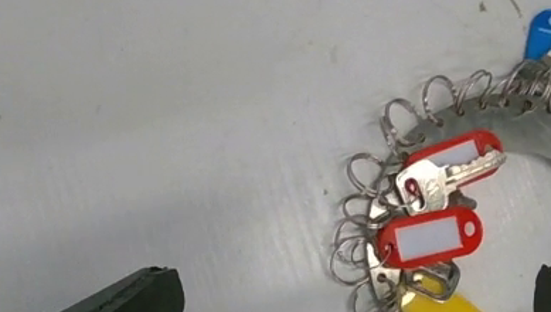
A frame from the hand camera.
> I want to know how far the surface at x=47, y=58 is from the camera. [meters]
0.285 m
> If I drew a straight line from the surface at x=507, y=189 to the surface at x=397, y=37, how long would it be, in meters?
0.090 m
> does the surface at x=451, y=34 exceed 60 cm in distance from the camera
nope
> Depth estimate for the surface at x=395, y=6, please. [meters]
0.297 m
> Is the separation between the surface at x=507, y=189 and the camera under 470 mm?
yep
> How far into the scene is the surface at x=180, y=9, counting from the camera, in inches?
11.5 in
